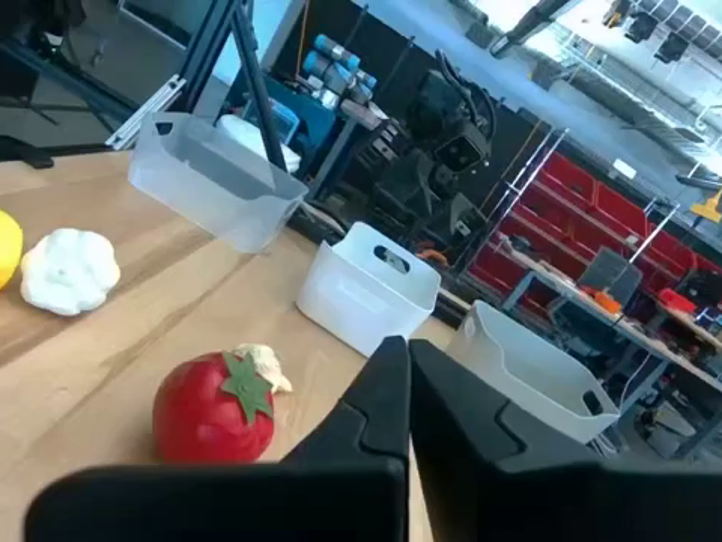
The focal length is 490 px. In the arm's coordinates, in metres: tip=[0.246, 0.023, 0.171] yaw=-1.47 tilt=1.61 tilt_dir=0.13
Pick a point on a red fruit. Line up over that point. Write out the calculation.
Red fruit: pixel (214, 407)
Where the gripper would land: below the image
Offset right in the image ~ -0.027 m
Offset up in the image ~ 0.123 m
Image right, in the arm's axes = (cos(yaw), sin(yaw)) = (cos(-1.47), sin(-1.47)) = (0.101, -0.995)
Image up, in the arm's axes = (-sin(yaw), cos(yaw)) = (0.995, 0.101)
Move = offset right * image right + offset up * image up = -0.027 * (0.101, -0.995) + 0.123 * (0.995, 0.101) = (0.120, 0.039) m
Goal = tip + move = (0.246, 0.023) + (0.120, 0.039) = (0.366, 0.062) m
Distance to move = sqrt(0.120**2 + 0.039**2) = 0.126 m
Lined up before moving (within 0.02 m)? 0.126 >= 0.02, so no
